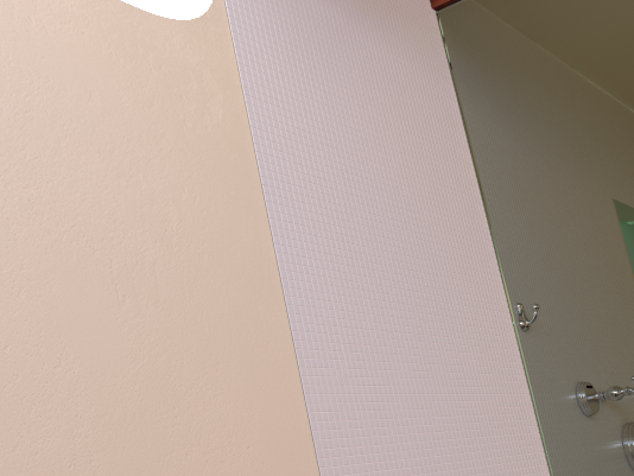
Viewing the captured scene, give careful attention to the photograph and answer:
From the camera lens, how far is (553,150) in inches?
115

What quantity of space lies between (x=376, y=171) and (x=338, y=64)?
0.90 ft

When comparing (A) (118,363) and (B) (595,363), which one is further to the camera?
(B) (595,363)

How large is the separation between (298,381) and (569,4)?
1541 millimetres

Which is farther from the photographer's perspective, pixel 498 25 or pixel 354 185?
pixel 498 25

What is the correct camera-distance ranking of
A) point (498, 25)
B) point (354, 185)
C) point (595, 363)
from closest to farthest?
point (354, 185)
point (595, 363)
point (498, 25)

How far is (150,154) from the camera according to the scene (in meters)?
1.87

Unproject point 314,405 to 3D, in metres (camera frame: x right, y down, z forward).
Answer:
(-0.01, 0.32, 2.01)

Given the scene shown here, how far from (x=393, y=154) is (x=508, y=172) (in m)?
0.49

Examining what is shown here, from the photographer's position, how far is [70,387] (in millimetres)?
1527

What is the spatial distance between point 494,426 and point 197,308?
42.7 inches

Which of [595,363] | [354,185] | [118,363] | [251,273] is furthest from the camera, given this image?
[595,363]

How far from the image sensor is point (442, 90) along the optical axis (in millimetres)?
3065

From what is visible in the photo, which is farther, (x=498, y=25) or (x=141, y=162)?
(x=498, y=25)

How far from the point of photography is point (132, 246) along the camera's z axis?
5.72 ft

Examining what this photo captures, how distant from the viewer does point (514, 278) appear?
9.63 feet

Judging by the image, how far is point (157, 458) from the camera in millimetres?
1621

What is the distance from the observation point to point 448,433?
94.7 inches

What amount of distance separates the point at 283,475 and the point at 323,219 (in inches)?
24.5

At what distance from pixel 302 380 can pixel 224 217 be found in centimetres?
34

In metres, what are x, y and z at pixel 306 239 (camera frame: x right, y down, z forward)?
(-0.02, 0.00, 2.19)

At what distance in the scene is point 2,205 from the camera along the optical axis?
5.08ft

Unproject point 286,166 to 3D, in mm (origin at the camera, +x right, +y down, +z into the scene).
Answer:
(-63, -147, 2223)
